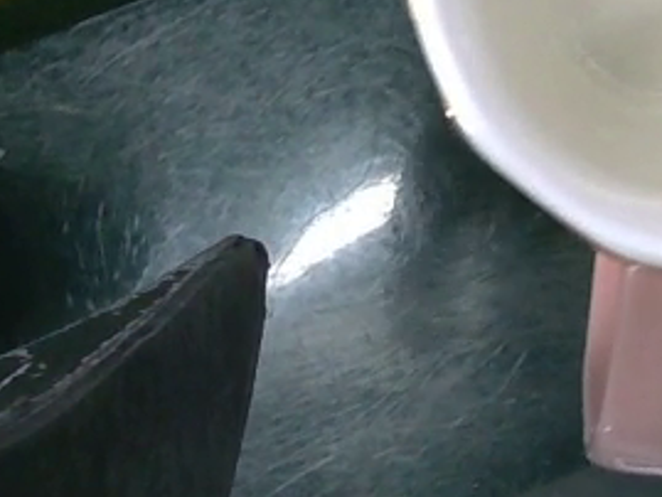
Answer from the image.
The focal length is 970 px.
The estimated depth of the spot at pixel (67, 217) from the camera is 255 mm.
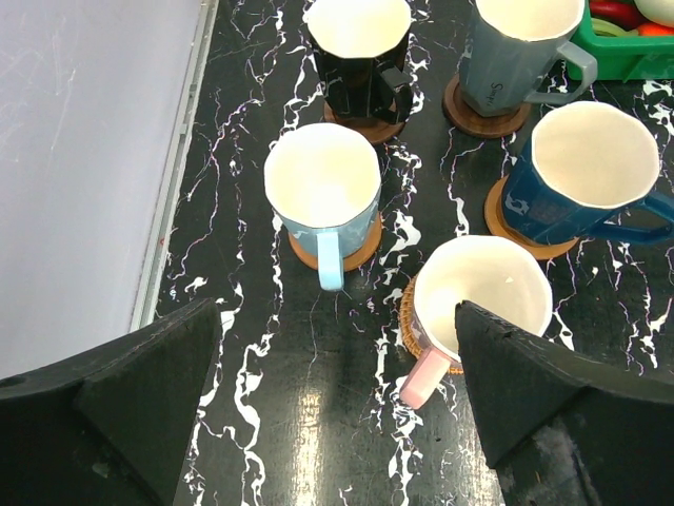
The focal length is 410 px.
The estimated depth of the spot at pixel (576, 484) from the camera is 73 mm.
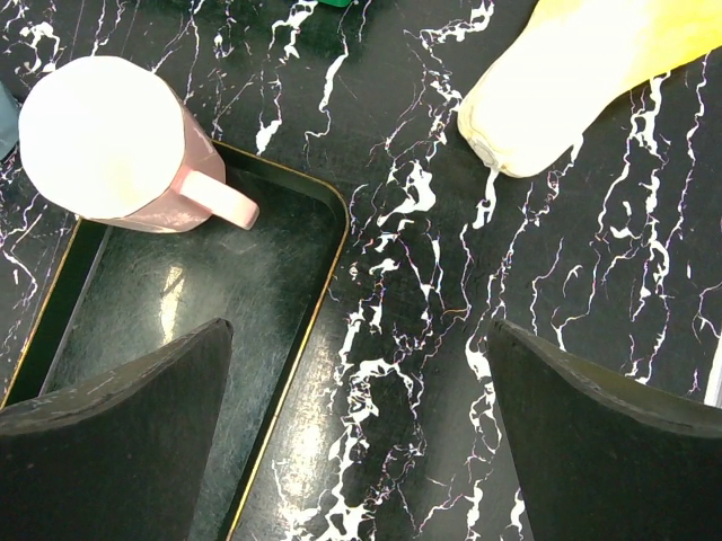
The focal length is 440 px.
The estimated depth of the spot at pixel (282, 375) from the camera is 325 mm.
